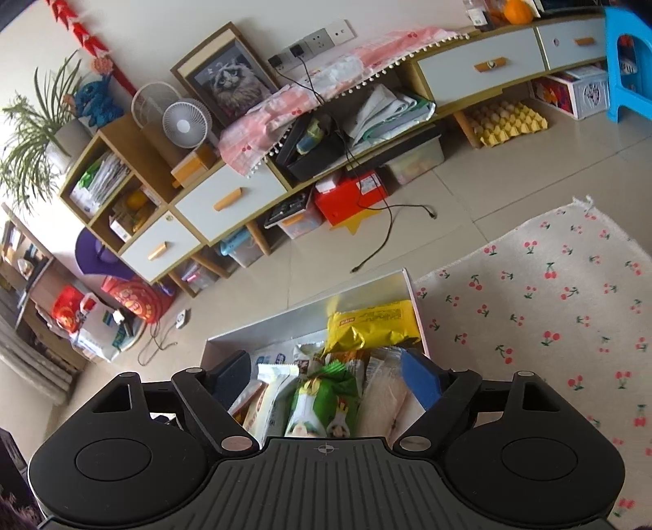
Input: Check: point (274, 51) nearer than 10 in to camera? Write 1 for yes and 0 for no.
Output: 0
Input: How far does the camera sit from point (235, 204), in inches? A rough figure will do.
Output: 38 in
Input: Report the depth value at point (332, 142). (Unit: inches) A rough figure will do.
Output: 33 in
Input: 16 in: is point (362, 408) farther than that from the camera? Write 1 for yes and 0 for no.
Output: 0
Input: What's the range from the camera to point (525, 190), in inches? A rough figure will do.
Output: 27 in
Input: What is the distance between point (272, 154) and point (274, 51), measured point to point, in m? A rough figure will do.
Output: 0.42 m
